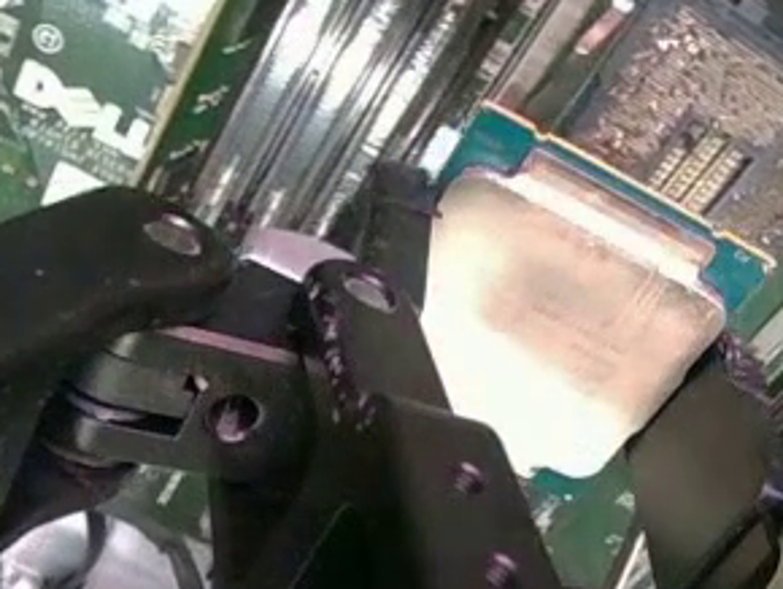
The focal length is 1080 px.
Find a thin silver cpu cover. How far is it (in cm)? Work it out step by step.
Location: (573, 309)
Opposite edges: (437, 212), (665, 398)
Size in the image = √((665 - 437)² + (398 - 212)²) = 294 px
Real size ≈ 4.1 cm
Depth = focal length · real size / size in the image = 1080 · 4.1 / 294 = 15.1 cm
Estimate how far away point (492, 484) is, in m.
0.087
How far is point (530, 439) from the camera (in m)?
0.156
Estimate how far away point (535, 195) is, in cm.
13.6
